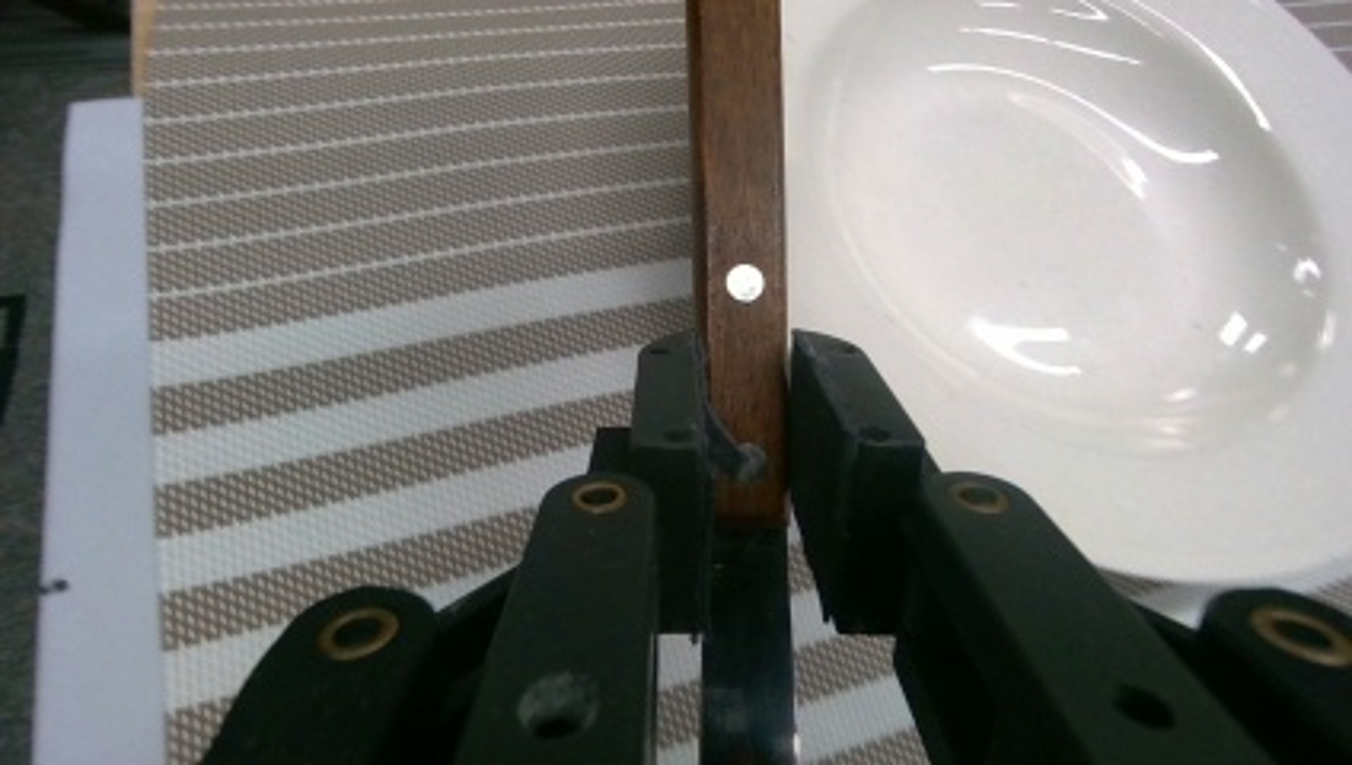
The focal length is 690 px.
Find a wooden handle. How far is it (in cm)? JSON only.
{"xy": [738, 390], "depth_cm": 10.2}
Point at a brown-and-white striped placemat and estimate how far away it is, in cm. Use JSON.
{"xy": [419, 151], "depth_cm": 19.1}
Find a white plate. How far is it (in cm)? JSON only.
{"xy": [1072, 160], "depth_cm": 21.9}
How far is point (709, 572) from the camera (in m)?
0.095
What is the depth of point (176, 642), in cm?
14.0
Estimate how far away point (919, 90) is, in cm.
21.5
